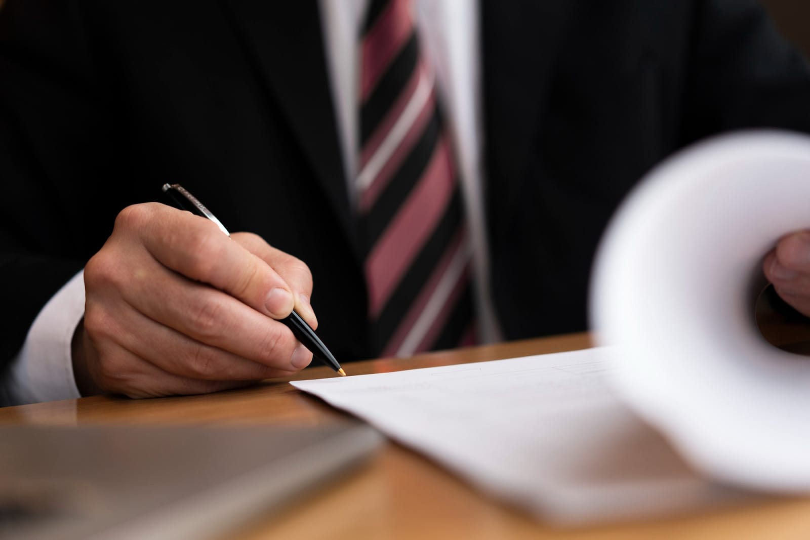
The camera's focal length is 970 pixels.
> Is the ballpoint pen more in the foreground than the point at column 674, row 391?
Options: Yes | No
No
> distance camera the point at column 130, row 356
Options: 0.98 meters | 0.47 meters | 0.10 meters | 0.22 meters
0.47 meters
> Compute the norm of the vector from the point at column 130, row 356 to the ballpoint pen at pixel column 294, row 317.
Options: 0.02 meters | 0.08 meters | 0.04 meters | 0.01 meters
0.08 meters
